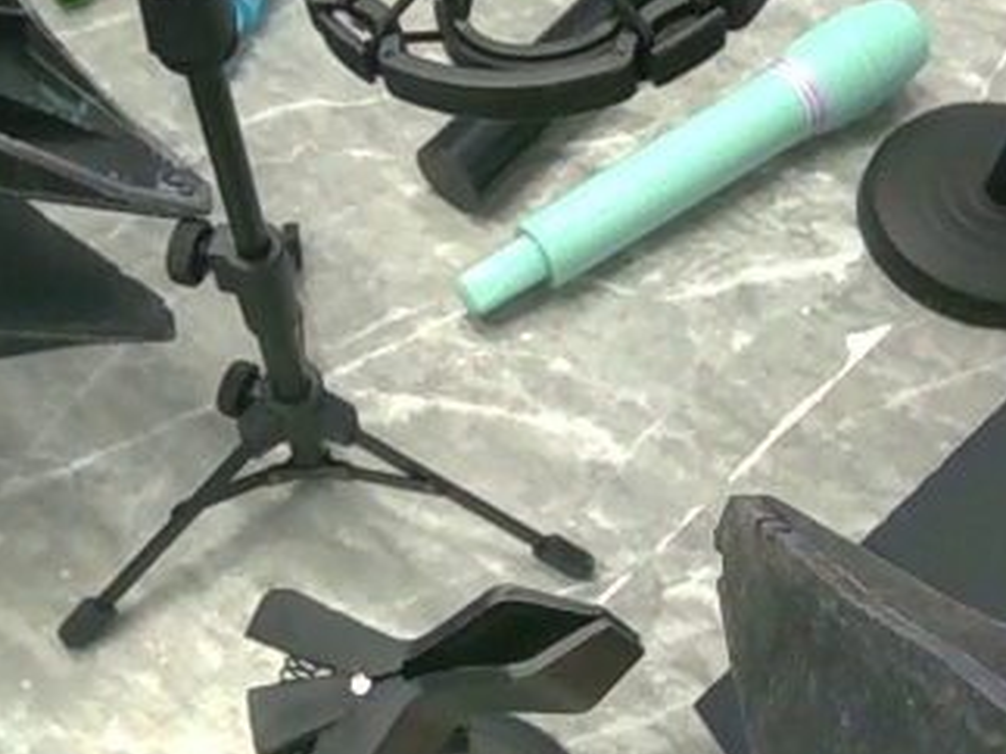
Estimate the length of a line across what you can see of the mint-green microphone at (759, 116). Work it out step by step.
True size ~ 23.5 cm
Edges: (460, 284), (924, 24)
Apparent size = sqrt((924 - 460)**2 + (284 - 24)**2) = 532 px
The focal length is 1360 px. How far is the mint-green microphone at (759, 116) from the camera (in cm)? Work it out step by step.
Depth = focal length * true size / apparent size = 1360 * 23.5 / 532 = 60.1 cm
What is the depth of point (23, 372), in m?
0.576
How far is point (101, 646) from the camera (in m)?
0.511
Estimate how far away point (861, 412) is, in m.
0.533
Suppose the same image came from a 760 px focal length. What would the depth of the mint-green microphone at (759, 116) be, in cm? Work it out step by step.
Depth = focal length * true size / apparent size = 760 * 23.5 / 532 = 33.6 cm
